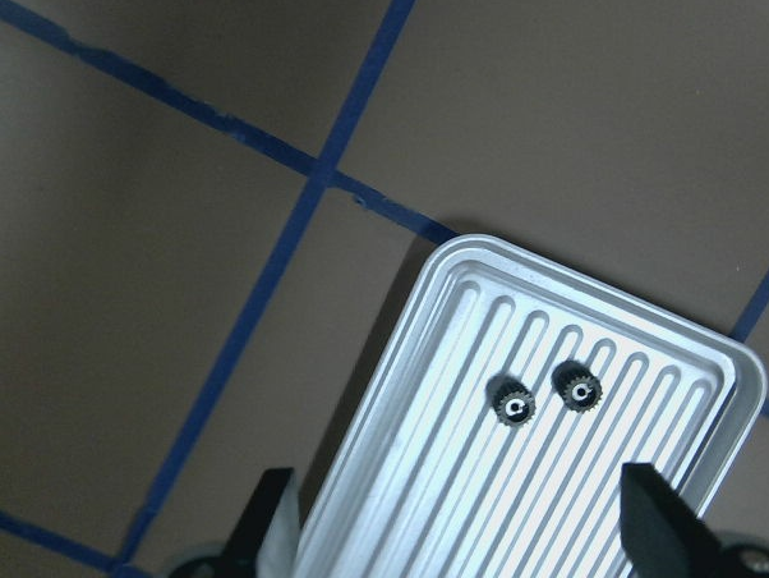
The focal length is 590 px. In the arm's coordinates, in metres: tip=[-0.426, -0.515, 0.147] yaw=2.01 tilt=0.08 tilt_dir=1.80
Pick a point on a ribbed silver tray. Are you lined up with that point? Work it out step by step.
Ribbed silver tray: at (436, 489)
Going straight down, the gripper lands at: (411, 346)
Offset right in the picture ≈ 0.011 m
Offset up in the picture ≈ -0.079 m
Picture right, in the arm's axes = (cos(yaw), sin(yaw)) = (cos(2.01), sin(2.01)) = (-0.425, 0.905)
Picture up, in the arm's axes = (-sin(yaw), cos(yaw)) = (-0.905, -0.425)
Move = offset right * picture right + offset up * picture up = 0.011 * (-0.425, 0.905) + (-0.079) * (-0.905, -0.425) = (0.067, 0.044) m
New position = tip + move = (-0.426, -0.515) + (0.067, 0.044) = (-0.359, -0.471) m
Distance to move = sqrt(0.067^2 + 0.044^2) = 0.080 m
Lined up (within 0.02 m)? 0.080 >= 0.02, so no
